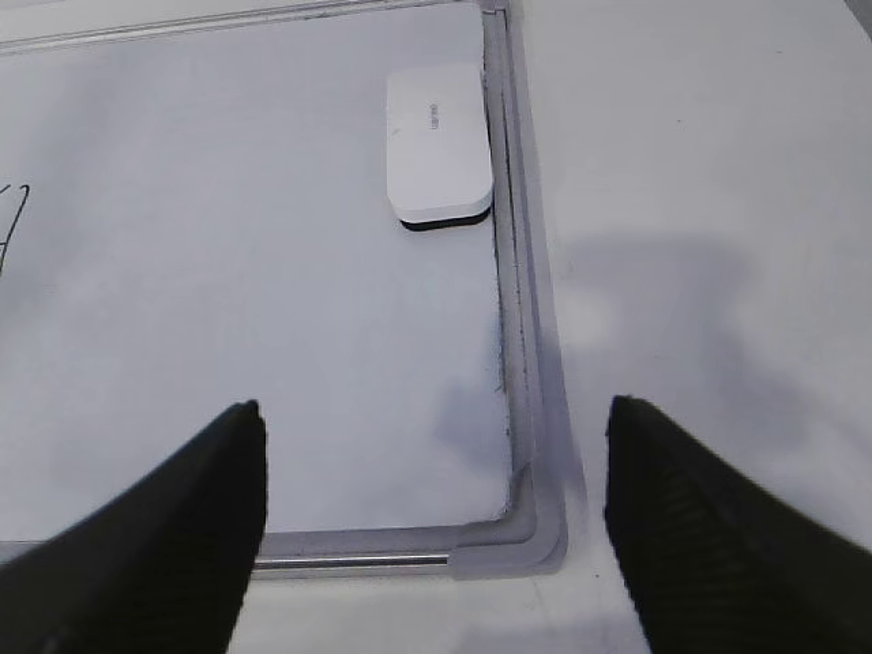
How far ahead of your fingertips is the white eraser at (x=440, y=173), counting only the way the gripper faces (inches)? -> 11.2 inches ahead.
